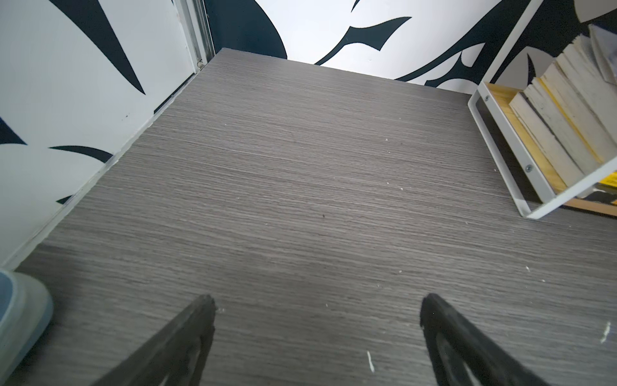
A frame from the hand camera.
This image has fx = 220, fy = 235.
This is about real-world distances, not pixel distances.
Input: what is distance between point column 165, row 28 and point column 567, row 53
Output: 51.8 centimetres.
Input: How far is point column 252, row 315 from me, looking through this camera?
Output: 14.4 centimetres.
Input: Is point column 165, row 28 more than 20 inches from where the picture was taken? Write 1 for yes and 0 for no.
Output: 0
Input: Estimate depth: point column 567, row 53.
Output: 23.3 centimetres.
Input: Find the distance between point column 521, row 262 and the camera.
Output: 19.0 centimetres.
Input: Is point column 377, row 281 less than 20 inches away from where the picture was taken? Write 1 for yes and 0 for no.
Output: 1
